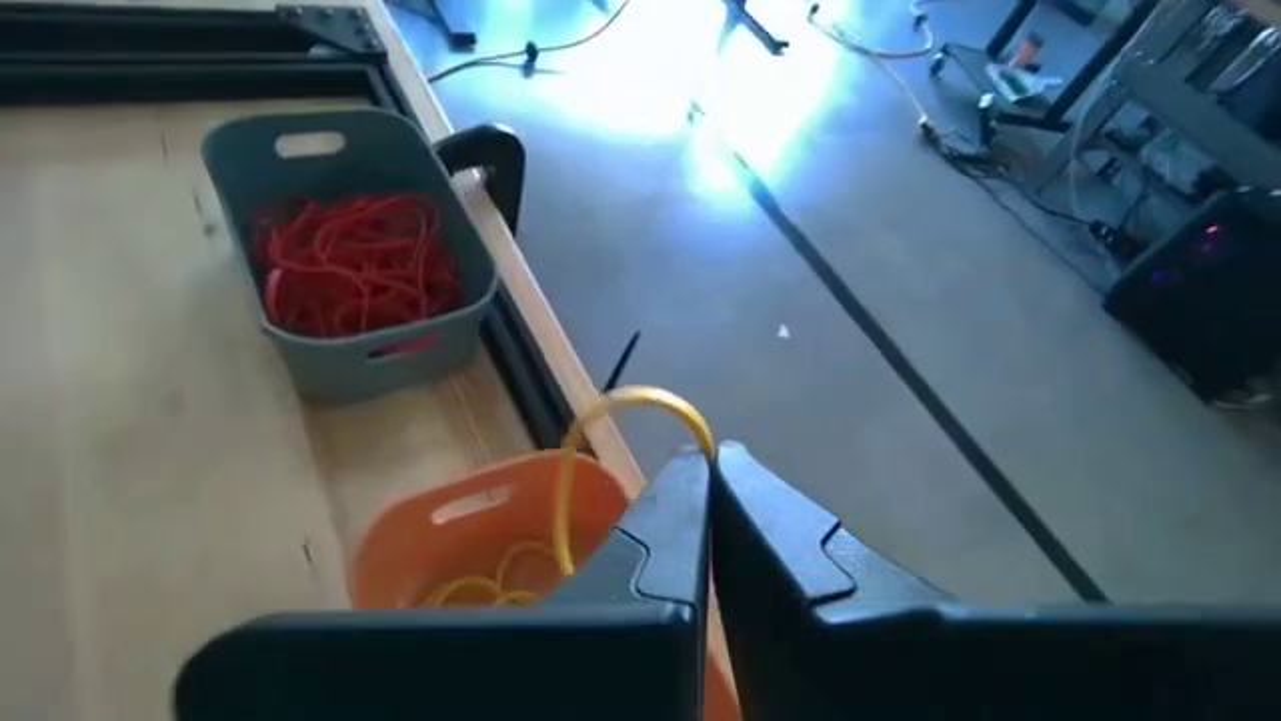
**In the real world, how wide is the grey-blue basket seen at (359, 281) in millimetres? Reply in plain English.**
About 103 millimetres, judging by the image.

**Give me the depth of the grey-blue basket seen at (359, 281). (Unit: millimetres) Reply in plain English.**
Its depth is about 310 millimetres.

